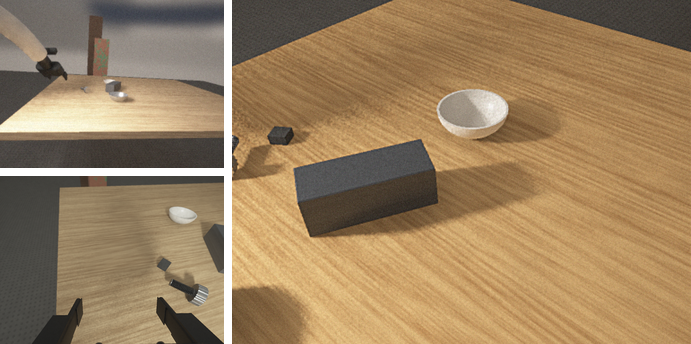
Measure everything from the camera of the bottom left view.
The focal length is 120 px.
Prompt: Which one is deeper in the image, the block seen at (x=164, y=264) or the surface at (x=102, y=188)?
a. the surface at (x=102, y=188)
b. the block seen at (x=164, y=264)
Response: a

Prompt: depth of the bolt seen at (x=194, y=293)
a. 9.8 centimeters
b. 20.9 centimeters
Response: b

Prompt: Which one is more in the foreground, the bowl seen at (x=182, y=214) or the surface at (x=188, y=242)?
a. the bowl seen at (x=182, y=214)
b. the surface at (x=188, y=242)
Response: b

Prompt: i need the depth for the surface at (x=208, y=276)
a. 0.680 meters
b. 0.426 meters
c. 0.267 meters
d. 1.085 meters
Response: c

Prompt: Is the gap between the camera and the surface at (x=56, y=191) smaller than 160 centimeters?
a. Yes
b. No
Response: b

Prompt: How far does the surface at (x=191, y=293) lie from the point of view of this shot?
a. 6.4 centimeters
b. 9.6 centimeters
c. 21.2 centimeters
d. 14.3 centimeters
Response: c

